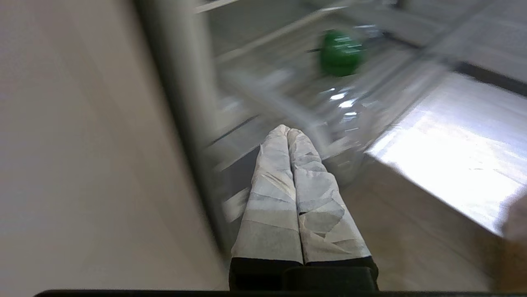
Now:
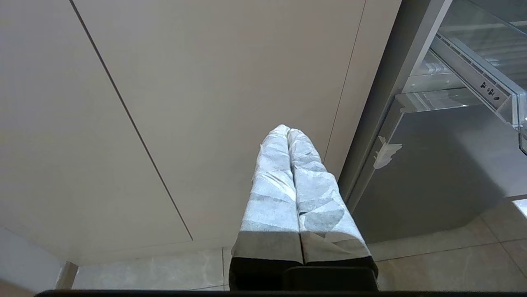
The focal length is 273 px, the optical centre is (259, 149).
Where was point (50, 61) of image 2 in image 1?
out of view
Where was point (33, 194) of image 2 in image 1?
out of view
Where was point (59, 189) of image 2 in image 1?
out of view
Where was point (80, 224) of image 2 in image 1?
out of view
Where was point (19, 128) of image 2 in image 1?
out of view
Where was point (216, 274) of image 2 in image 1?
out of view
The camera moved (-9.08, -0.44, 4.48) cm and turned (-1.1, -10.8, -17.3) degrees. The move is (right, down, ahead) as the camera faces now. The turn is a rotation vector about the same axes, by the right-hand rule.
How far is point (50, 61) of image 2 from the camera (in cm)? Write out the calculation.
Match in image 1: out of view, so can't triangulate
Estimated depth ≈ 44.8 cm
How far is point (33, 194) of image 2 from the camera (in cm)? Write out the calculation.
Match in image 1: out of view, so can't triangulate
Estimated depth ≈ 70.0 cm
